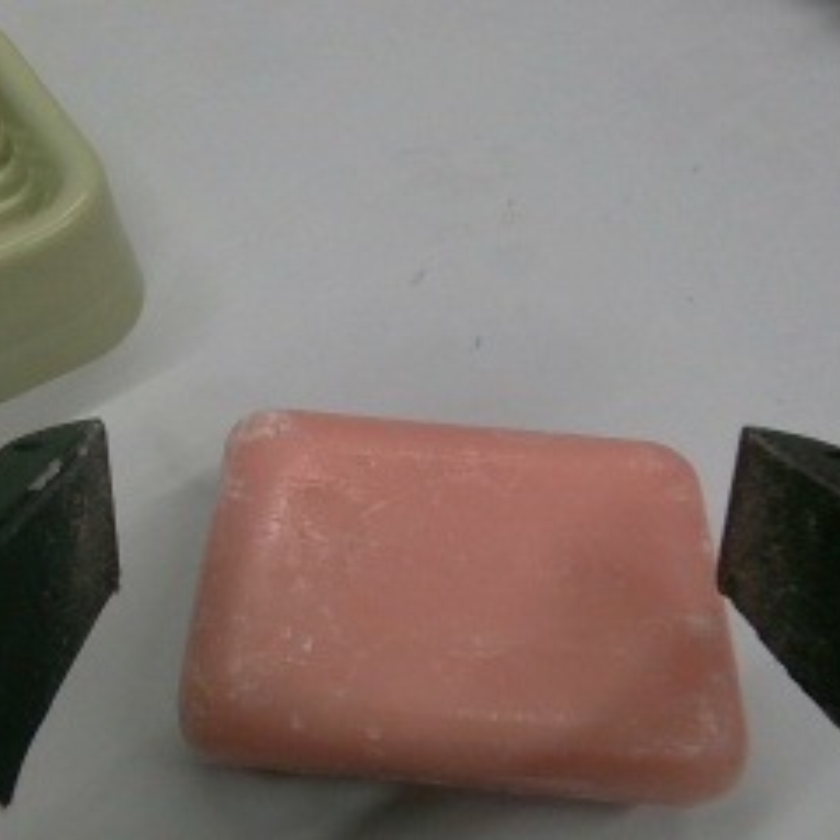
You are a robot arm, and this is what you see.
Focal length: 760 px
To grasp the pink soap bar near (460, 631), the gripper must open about 2.0 in.
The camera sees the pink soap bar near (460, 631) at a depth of 4.0 in.
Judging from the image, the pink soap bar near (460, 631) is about 2.9 in long.
